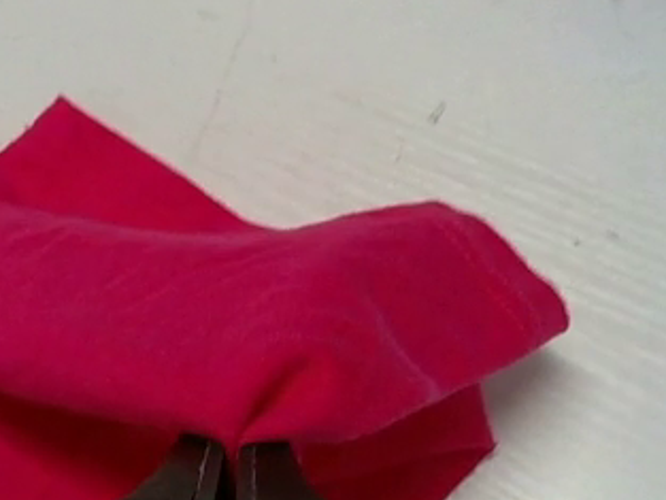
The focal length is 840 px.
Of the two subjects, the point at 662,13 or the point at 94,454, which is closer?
the point at 94,454

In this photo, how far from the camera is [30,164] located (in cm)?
26.9

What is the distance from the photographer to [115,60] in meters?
0.289

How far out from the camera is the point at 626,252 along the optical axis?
23.4 cm

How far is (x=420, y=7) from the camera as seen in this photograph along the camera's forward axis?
11.07 inches

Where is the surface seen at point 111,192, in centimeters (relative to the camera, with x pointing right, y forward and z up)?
(-6.9, 26.0, 1.8)

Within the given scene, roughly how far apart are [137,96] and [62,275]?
10.0 cm

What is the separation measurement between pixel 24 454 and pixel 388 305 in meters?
0.120

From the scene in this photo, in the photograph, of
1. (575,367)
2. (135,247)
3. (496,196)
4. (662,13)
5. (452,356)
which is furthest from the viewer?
(662,13)

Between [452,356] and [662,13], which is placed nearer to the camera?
[452,356]

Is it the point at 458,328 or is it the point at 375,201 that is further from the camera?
the point at 375,201

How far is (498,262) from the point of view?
0.660ft

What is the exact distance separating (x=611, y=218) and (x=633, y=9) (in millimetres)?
73

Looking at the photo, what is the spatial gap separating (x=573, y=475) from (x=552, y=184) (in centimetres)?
8.4

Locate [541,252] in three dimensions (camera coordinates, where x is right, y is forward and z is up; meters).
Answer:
(0.058, 0.237, -0.001)

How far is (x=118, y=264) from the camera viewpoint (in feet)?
0.639

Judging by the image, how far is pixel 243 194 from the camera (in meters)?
0.257

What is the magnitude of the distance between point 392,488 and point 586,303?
0.241 ft

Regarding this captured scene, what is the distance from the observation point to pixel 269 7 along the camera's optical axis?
0.289 m

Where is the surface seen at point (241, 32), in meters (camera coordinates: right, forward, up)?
(-0.031, 0.286, 0.072)

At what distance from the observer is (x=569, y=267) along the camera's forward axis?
0.768ft

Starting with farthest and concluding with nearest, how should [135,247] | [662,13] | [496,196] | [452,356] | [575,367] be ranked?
1. [662,13]
2. [496,196]
3. [575,367]
4. [135,247]
5. [452,356]

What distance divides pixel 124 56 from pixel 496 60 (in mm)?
124
